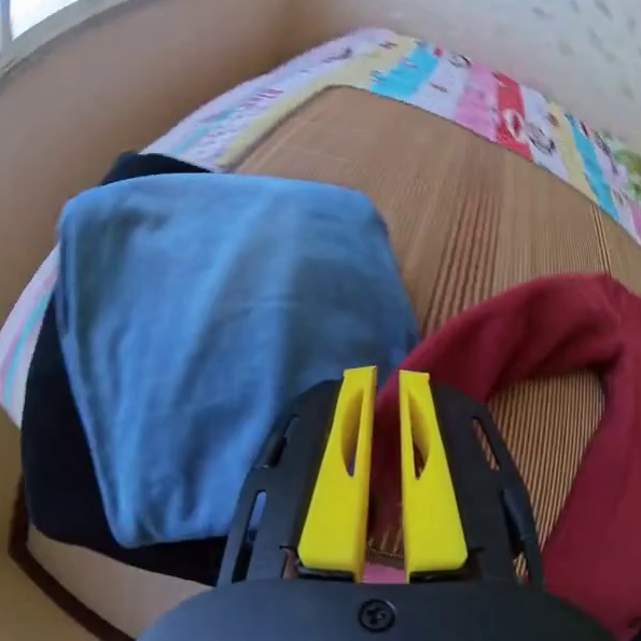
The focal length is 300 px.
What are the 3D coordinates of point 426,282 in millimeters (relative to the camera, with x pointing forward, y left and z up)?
(419, -148, 57)

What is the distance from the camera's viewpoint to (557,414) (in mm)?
327

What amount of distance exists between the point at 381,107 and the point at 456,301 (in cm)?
57.3

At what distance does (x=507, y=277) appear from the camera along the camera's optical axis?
43.8cm

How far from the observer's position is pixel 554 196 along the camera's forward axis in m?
0.580

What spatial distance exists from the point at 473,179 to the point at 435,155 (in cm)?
9.5

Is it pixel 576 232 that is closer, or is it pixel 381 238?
pixel 381 238

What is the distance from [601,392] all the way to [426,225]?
41.7 centimetres

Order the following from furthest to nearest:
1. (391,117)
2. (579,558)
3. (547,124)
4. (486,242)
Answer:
(547,124)
(391,117)
(486,242)
(579,558)

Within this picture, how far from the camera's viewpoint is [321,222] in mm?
268

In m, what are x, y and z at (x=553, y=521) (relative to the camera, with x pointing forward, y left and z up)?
(0.255, -0.297, -0.258)

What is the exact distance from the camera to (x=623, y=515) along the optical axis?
235 mm

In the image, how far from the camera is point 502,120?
74.8 cm

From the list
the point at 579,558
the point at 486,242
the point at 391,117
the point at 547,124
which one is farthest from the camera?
the point at 547,124

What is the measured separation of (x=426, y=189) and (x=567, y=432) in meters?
0.480

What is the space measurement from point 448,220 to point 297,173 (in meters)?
0.270

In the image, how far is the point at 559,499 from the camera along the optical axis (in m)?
0.269

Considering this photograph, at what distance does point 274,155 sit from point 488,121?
2.181ft

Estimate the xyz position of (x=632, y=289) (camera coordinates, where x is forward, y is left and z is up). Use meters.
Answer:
(0.476, -0.731, 0.121)

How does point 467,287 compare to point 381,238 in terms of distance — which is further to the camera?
point 467,287

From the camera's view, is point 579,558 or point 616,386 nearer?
point 579,558

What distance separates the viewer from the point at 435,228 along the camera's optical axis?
18.62 inches

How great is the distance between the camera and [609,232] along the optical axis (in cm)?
56.2
